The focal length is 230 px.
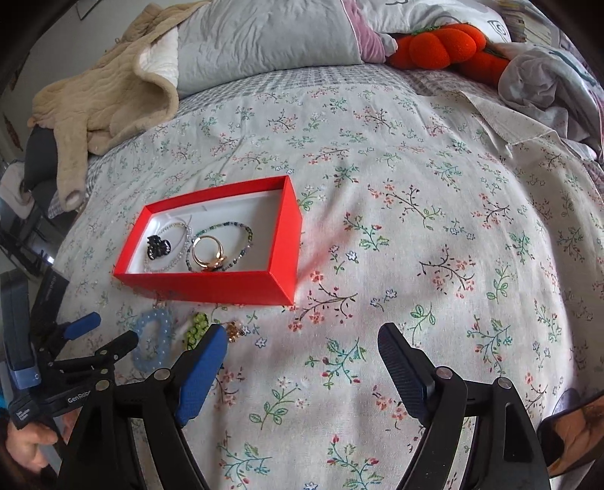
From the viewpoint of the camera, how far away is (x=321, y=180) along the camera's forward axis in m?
0.25

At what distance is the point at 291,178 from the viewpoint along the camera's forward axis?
0.26m

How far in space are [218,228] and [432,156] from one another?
0.27 metres

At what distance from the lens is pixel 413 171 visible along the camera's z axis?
0.23 meters

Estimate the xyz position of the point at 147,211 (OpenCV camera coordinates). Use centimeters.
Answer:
(-18.1, -6.3, 22.3)

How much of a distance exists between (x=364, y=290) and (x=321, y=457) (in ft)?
0.45

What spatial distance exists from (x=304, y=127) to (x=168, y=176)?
10.52 inches

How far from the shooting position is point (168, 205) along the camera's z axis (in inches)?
8.56

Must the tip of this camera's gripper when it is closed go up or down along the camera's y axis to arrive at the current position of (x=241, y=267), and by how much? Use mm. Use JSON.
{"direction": "up", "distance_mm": 35}

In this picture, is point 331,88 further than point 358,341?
Yes

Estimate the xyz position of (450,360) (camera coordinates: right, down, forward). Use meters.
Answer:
(0.111, 0.072, 0.140)

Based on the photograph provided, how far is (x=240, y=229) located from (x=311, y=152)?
16.2 centimetres

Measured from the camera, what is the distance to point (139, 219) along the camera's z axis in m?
0.21

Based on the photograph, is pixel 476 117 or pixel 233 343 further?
pixel 476 117

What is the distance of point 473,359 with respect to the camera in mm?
134

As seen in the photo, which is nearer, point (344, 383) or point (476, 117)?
point (344, 383)

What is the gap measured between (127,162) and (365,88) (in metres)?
0.59

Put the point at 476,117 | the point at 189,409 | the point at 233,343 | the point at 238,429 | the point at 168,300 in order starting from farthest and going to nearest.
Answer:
the point at 476,117, the point at 168,300, the point at 233,343, the point at 238,429, the point at 189,409

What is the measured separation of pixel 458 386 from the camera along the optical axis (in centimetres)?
6.3

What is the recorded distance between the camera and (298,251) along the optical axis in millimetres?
207

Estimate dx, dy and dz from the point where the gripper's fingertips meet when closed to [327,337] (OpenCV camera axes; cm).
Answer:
(1.7, 1.8, 4.0)

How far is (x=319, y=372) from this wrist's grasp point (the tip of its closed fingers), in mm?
51

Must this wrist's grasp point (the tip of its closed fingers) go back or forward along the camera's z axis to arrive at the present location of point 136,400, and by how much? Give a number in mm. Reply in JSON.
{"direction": "back", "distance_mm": 76}

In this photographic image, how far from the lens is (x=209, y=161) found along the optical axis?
0.36m

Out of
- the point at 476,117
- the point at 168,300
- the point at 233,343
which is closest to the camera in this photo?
the point at 233,343

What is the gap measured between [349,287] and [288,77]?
57.8cm

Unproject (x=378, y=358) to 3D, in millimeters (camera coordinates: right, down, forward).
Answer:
(55, 68, 155)
